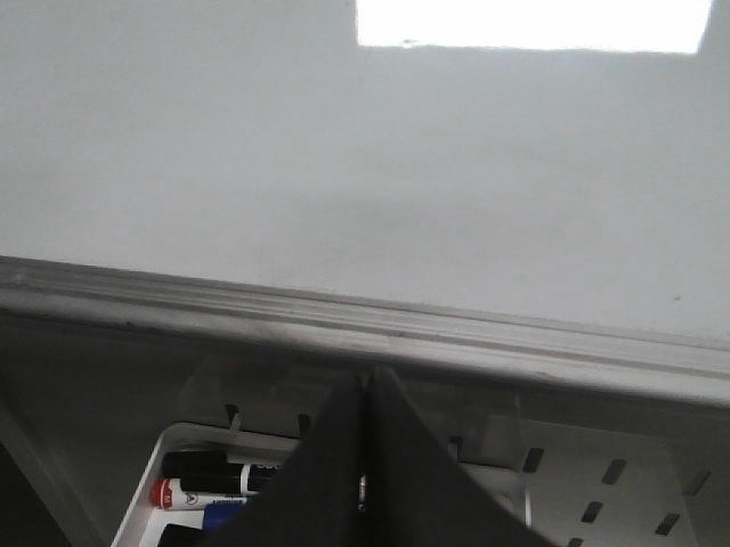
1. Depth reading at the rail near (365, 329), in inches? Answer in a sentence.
The distance from the camera to the rail near (365, 329) comes out to 8.1 in.
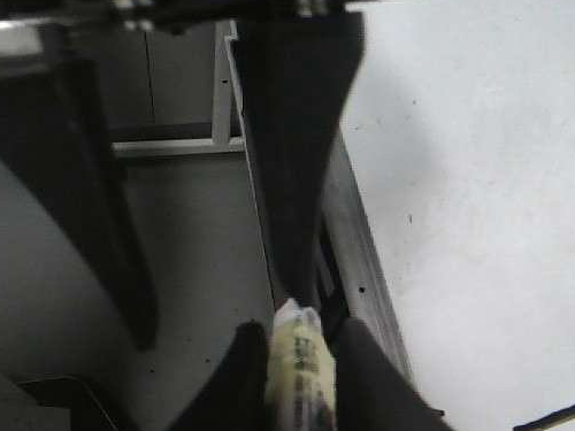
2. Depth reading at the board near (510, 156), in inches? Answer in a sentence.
The distance from the camera to the board near (510, 156) comes out to 9.3 in.
